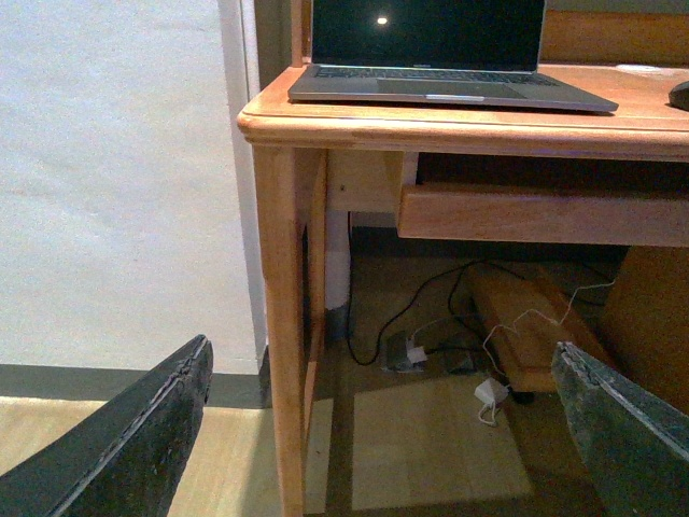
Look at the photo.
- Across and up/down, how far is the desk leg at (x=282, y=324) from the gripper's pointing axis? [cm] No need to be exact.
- 8 cm left, 22 cm down
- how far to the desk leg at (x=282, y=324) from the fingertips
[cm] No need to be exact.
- 38 cm
